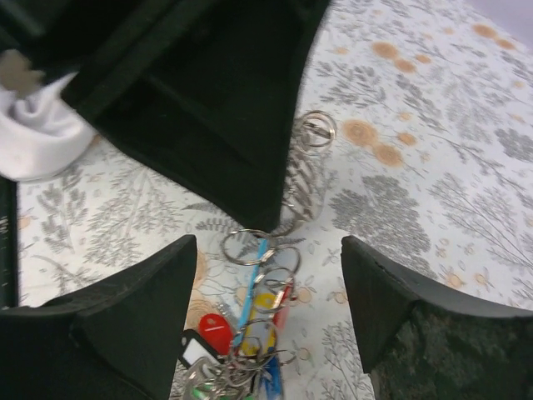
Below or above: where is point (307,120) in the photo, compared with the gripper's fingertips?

Above

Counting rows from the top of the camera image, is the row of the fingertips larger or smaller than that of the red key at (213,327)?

Smaller

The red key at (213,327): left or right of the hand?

Left

